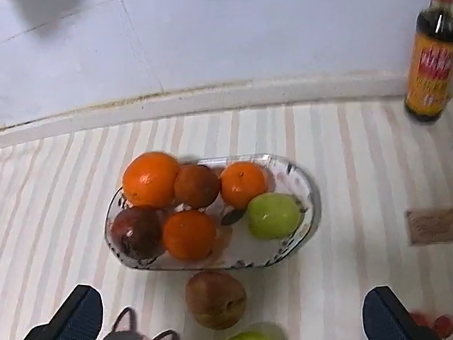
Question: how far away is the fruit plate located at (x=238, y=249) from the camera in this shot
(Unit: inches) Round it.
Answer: Roughly 17 in.

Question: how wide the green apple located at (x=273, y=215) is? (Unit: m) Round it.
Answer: I'd estimate 0.06 m.

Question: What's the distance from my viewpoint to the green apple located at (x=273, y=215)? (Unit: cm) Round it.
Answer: It's roughly 39 cm from the lens.

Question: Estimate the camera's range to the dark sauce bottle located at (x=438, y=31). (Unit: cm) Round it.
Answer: Somewhere near 35 cm.

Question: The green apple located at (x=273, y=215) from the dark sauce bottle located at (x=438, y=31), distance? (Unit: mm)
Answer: Estimated: 307 mm.

